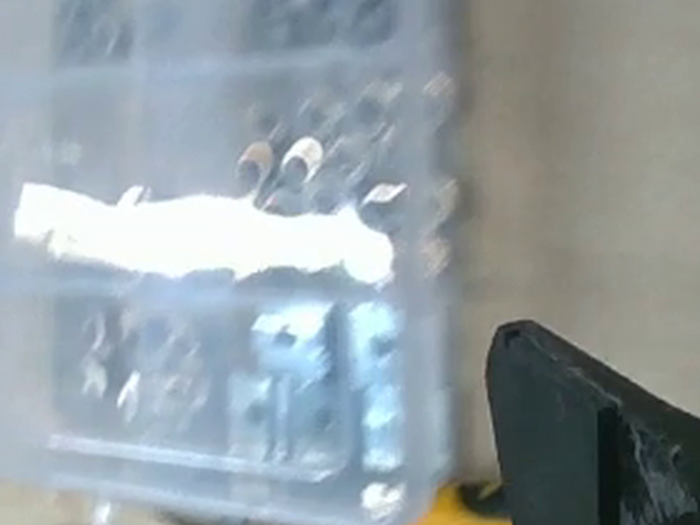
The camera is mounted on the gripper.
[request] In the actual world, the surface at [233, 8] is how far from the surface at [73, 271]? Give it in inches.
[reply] 2.9
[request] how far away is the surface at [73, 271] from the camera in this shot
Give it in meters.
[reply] 0.258
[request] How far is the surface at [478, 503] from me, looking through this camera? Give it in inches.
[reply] 9.7
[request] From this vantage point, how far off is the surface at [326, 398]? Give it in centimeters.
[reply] 23.3
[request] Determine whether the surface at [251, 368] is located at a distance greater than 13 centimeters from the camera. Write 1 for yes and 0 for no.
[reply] 1
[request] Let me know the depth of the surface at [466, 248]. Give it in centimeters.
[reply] 25.9
